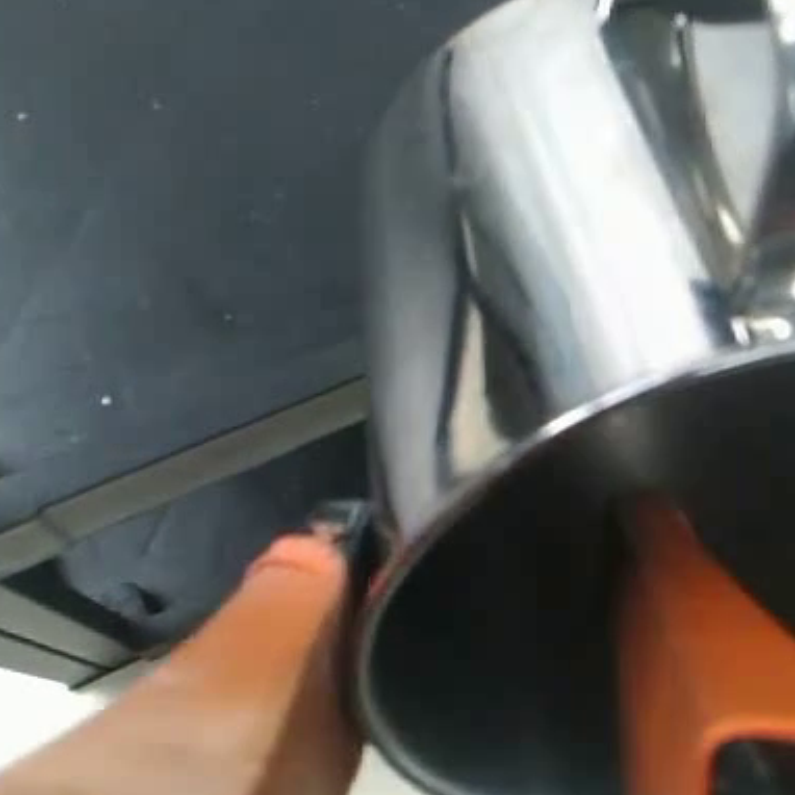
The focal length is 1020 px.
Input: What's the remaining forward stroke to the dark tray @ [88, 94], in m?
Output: 0.101 metres
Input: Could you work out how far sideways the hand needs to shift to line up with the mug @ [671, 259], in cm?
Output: right: 1.4 centimetres
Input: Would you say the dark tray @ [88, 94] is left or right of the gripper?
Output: left
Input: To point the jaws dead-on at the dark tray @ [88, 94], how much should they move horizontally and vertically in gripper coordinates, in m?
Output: left: 0.078 metres; up: 0.040 metres
